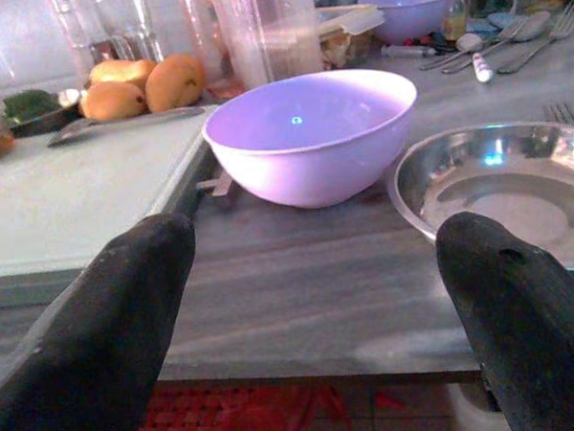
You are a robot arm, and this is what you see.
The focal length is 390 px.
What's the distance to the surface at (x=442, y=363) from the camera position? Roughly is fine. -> 17 cm.
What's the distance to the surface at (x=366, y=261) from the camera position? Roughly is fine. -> 21 cm.
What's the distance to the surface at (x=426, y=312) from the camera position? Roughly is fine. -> 18 cm.
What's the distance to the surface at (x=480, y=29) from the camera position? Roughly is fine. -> 50 cm.
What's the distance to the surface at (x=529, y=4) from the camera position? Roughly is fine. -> 58 cm.
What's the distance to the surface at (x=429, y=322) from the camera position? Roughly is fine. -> 18 cm.
